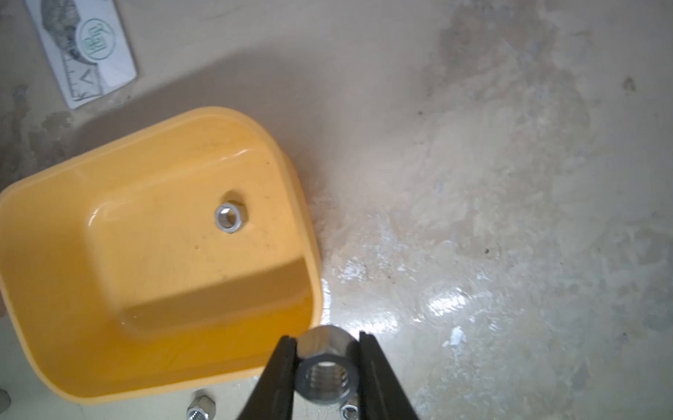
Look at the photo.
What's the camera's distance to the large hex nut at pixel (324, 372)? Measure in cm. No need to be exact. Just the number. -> 9
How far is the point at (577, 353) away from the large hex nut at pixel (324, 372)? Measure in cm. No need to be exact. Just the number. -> 24
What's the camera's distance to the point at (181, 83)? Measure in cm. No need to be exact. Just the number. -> 21
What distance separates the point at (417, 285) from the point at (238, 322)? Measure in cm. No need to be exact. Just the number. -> 17
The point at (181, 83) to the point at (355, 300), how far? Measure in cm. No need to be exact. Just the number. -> 24
